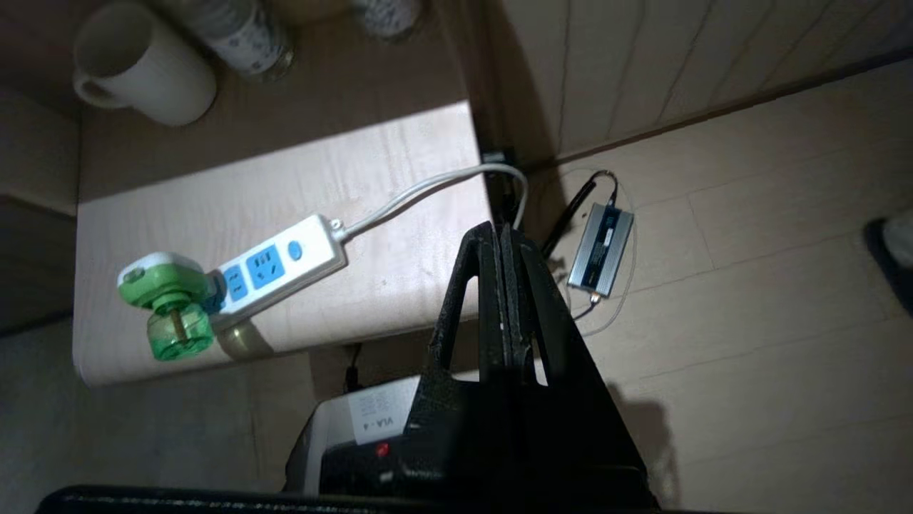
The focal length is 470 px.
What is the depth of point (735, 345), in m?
1.043
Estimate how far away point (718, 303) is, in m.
1.068
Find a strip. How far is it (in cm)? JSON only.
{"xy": [282, 266], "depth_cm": 45.1}
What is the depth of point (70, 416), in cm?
131.0
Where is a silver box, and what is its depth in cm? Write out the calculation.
Pixel: (602, 248)
Edges: (580, 242), (621, 256)
Apparent size = √((621 − 580)² + (256 − 242)²) = 43 px
Physical size ≈ 9.7 cm
Distance from the camera = focal length × physical size / apparent size = 470 × 9.7 / 43 = 106.0 cm
